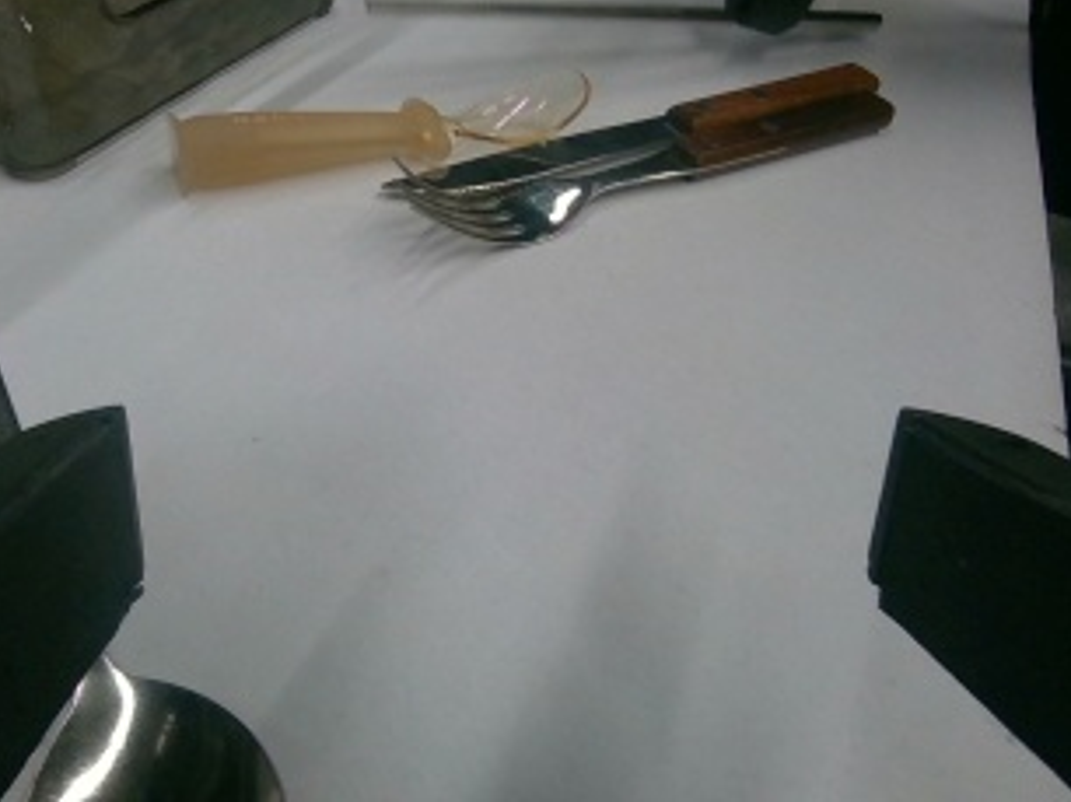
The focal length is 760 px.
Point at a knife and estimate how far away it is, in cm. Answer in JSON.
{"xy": [596, 148], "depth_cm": 23.6}
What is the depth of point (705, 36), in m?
0.315
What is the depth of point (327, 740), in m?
0.121
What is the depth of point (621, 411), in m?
0.173
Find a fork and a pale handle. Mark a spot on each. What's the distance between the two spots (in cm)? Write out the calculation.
Fork: pixel (512, 215), depth ≈ 21.2 cm
Pale handle: pixel (239, 148), depth ≈ 20.5 cm
Gap across the image ≈ 7.6 cm
Depth gap = 21.2 − 20.5 = 0.7 cm
Straight-line distance = √(gap across the image² + depth gap²) = √(7.6² + 0.7²) = 7.6 cm
